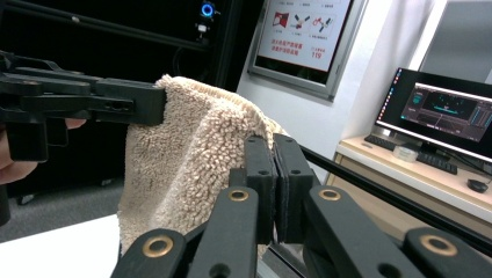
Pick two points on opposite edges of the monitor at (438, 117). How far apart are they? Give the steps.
Physical span ~ 37.3 cm
Endpoints: (432, 147), (447, 77)
Apparent span = sqrt((447 - 432)**2 + (147 - 77)**2) = 72 px
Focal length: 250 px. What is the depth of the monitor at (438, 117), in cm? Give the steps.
Distance = focal length * physical span / apparent span = 250 * 37.3 / 72 = 129.5 cm
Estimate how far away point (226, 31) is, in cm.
138.1
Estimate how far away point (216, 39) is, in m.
1.44
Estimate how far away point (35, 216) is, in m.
1.35
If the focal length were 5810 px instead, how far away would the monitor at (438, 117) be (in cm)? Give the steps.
Distance = focal length * physical span / apparent span = 5810 * 37.3 / 72 = 3009.9 cm
